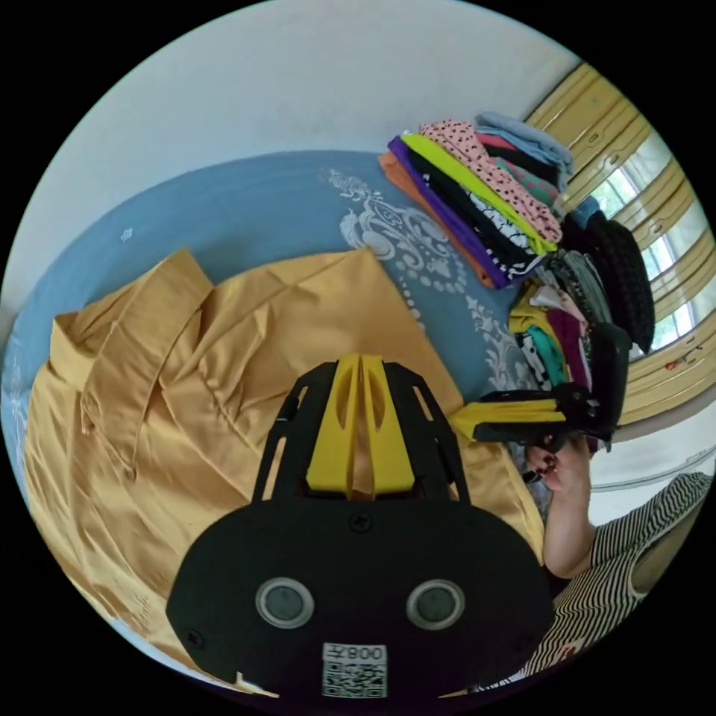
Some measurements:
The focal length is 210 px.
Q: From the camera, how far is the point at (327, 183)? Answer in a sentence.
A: I'd estimate 27.8 cm.
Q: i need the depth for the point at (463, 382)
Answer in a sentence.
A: Its depth is about 23.9 cm.
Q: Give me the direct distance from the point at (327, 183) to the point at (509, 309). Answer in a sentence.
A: I'd say 40.7 cm.
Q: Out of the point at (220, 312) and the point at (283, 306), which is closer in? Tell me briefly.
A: The point at (220, 312), by the look of it.
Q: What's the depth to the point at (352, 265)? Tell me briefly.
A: 21.0 cm or so.
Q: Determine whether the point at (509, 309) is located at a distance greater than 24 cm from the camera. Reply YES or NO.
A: YES
